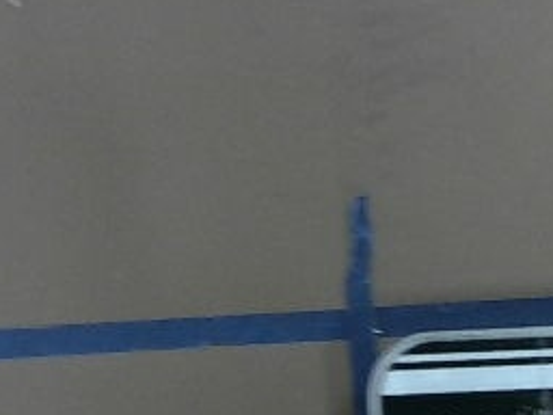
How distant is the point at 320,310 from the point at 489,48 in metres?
0.100

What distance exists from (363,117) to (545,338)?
90mm

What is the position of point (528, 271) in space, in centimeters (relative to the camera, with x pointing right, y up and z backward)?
(8.0, -2.0, -31.4)

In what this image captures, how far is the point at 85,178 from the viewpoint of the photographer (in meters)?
0.325

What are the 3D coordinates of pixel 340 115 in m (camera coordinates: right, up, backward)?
(0.020, 0.029, -0.321)

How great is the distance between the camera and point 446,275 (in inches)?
12.43

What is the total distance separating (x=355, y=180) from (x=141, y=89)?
2.91 inches

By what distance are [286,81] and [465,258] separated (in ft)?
0.264

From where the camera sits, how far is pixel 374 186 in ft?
1.047

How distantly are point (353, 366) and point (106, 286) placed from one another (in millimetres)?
82

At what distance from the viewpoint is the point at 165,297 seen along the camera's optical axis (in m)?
0.322

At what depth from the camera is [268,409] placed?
317 millimetres

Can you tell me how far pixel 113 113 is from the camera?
0.326 m

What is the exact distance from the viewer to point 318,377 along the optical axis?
0.316 meters

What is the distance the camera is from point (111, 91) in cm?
32.7

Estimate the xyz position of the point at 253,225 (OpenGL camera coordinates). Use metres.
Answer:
(-0.007, -0.006, -0.321)

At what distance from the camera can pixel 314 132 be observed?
322 millimetres

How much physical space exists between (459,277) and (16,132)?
0.148 meters
